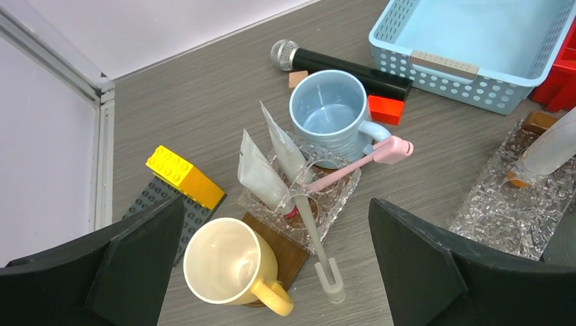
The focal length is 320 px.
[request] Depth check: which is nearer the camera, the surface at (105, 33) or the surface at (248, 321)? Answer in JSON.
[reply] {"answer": "surface at (248, 321)"}
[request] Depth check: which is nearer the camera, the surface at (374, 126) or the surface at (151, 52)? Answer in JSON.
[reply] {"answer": "surface at (374, 126)"}
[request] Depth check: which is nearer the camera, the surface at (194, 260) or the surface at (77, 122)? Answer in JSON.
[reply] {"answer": "surface at (194, 260)"}
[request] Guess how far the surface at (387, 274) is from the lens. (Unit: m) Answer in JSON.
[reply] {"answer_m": 0.125}
